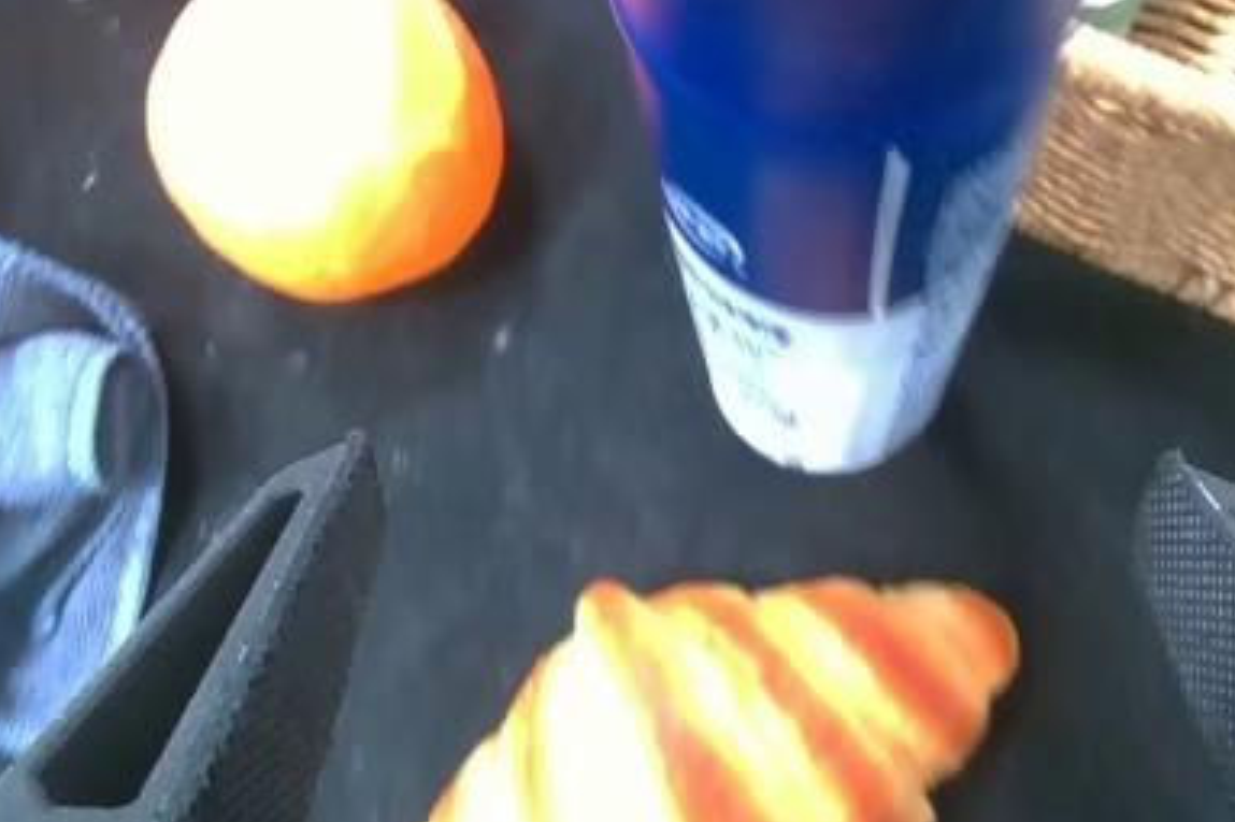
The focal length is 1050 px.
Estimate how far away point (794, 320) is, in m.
0.139
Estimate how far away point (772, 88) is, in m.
0.091
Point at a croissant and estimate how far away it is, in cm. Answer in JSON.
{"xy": [675, 820], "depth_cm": 18.5}
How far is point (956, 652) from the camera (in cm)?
20.9
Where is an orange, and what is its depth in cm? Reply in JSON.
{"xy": [324, 104], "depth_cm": 20.9}
